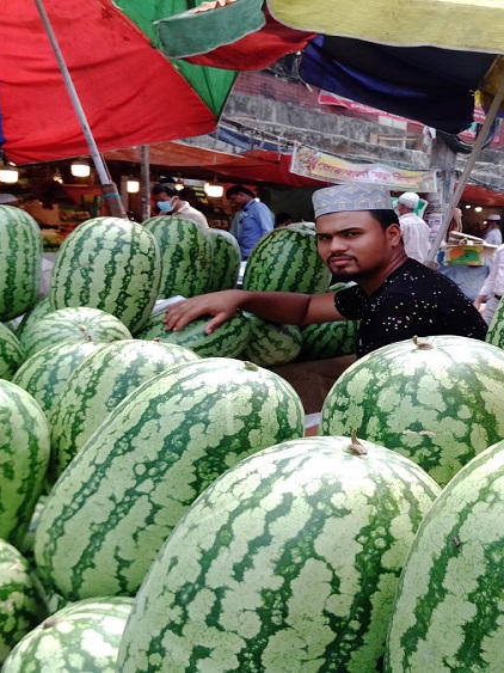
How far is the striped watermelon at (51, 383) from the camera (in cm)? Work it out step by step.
Edges: (103, 342), (48, 417)
Actual size ≈ 31.2 cm
Size in the image = √((103 − 48)² + (417 − 342)²) = 93 px
Focal length ≈ 720 px
Depth = focal length × actual size ÷ size in the image = 720 × 31.2 ÷ 93 = 241.5 cm
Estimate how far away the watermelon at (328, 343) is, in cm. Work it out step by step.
Edges: (302, 343), (357, 338)
Actual size ≈ 33.3 cm
Size in the image = √((357 − 302)² + (343 − 338)²) = 55 px
Depth = focal length × actual size ÷ size in the image = 720 × 33.3 ÷ 55 = 435.9 cm
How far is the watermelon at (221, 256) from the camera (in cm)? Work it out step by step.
Edges: (223, 230), (221, 290)
Actual size ≈ 36.0 cm
Size in the image = √((223 − 221)² + (290 − 230)²) = 60 px
Depth = focal length × actual size ÷ size in the image = 720 × 36.0 ÷ 60 = 432.0 cm
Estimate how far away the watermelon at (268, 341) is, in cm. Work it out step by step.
Edges: (249, 337), (301, 350)
Actual size ≈ 29.1 cm
Size in the image = √((301 − 249)² + (350 − 337)²) = 54 px
Depth = focal length × actual size ÷ size in the image = 720 × 29.1 ÷ 54 = 388.0 cm
